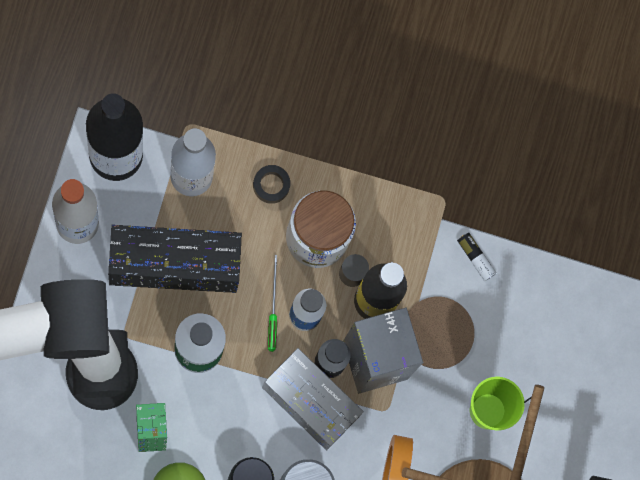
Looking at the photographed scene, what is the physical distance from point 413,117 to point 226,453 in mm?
985

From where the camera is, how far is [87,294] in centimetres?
268.6

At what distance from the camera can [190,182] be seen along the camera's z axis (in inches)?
126.18

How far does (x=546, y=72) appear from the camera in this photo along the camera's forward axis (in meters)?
4.067

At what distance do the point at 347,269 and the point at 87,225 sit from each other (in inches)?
14.39

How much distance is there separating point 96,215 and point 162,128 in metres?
0.830

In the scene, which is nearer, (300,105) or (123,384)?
(123,384)

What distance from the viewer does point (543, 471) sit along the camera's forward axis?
326.9 centimetres

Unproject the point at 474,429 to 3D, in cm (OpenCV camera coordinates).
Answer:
(21.6, 26.5, 327.2)

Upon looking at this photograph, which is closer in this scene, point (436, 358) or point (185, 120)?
point (436, 358)

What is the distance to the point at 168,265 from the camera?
3.182 m

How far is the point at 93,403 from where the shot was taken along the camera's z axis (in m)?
3.205

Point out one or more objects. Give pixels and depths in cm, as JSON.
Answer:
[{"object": "cylinder", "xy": [353, 270], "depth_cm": 324.5}, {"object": "box", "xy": [312, 399], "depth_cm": 319.0}]

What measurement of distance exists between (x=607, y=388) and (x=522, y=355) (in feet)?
0.421

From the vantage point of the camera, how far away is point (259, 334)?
10.736 ft

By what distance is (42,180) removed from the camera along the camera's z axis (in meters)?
3.968

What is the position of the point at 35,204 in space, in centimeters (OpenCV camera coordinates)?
(-48.1, -6.0, 396.0)

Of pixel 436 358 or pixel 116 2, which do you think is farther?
pixel 116 2
